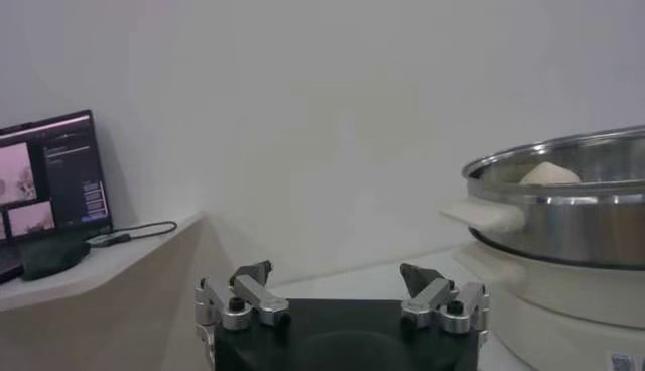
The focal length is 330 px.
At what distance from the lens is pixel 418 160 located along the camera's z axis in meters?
0.705

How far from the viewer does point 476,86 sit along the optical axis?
68.1cm

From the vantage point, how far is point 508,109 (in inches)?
27.03

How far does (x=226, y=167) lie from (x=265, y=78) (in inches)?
8.04

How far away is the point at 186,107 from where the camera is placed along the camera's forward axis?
69.2cm

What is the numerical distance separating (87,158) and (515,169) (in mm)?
796

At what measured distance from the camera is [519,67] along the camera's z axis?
2.206ft

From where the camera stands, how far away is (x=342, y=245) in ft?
2.389

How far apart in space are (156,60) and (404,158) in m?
0.554

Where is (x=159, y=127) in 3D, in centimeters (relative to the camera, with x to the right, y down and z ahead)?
(-34.4, -13.4, 69.9)

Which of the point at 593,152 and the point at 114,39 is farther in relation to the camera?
the point at 114,39

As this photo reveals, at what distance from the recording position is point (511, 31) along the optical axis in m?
0.662

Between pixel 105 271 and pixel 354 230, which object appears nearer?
pixel 105 271

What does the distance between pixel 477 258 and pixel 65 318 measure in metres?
0.877

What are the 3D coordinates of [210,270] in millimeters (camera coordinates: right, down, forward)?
(-249, 176, 735)

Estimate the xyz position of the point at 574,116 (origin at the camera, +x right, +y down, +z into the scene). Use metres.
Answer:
(0.514, -0.152, 0.671)

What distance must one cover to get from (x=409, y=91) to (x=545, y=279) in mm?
477

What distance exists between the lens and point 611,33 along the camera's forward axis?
2.126 ft

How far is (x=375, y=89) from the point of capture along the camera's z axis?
26.97 inches

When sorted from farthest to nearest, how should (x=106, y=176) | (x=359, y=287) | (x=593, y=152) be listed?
(x=106, y=176), (x=359, y=287), (x=593, y=152)

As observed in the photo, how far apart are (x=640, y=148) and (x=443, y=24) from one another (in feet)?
1.319

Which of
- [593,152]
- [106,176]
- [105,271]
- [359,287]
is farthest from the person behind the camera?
[106,176]
